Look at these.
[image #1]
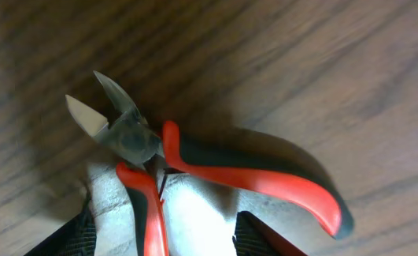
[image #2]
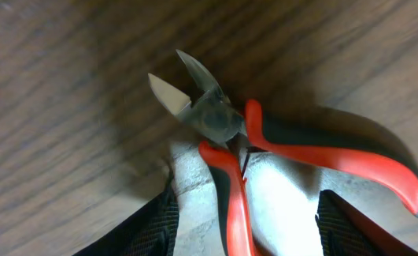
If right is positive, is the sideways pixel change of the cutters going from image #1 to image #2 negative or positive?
positive
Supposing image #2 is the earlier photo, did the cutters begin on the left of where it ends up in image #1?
no
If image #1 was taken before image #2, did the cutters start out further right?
no
